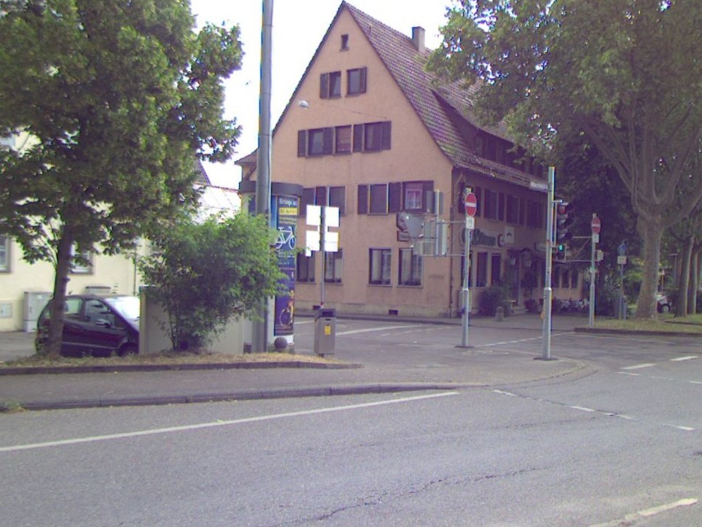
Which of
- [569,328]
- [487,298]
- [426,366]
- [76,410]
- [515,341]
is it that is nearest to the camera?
[76,410]

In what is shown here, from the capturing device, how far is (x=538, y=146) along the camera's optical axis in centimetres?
3472

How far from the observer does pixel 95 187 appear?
35.4ft

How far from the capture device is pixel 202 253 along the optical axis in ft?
39.0

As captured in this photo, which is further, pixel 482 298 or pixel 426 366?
pixel 482 298

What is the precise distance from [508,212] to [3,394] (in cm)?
3249

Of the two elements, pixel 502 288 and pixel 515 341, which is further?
pixel 502 288

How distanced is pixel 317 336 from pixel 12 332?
1202cm

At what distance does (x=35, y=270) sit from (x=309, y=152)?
16384 millimetres

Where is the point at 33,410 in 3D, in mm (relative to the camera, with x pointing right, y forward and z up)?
(-3402, 7932, -1512)

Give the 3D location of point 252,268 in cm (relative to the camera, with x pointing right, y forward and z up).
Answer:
(-167, 1263, -9)

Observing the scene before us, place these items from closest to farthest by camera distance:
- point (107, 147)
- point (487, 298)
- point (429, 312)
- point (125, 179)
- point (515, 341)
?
1. point (125, 179)
2. point (107, 147)
3. point (515, 341)
4. point (429, 312)
5. point (487, 298)

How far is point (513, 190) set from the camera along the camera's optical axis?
3858 centimetres

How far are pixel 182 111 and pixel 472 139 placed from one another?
32416mm

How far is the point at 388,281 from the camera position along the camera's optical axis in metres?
34.0

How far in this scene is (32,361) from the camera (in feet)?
33.6

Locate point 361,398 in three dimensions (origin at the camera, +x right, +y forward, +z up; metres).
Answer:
(0.14, 9.43, -1.67)

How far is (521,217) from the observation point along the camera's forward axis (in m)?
39.4

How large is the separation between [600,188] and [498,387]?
90.9 ft

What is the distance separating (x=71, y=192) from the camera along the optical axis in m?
11.8

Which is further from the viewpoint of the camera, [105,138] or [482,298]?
[482,298]

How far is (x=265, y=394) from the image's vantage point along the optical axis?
31.2 feet

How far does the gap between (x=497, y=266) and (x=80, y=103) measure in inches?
1099
